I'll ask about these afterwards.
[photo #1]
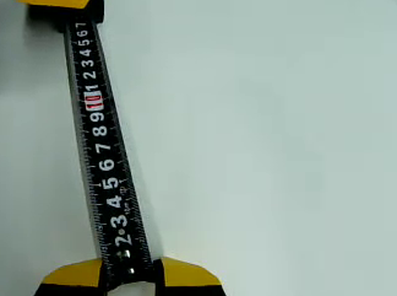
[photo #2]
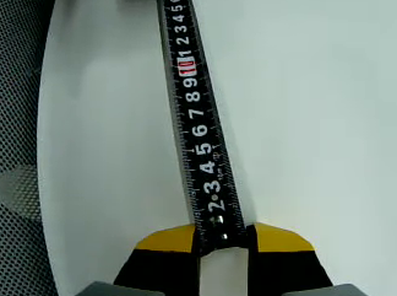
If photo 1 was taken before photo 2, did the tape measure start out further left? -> yes
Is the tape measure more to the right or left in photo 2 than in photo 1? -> right
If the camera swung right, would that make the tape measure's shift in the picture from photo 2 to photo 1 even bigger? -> yes
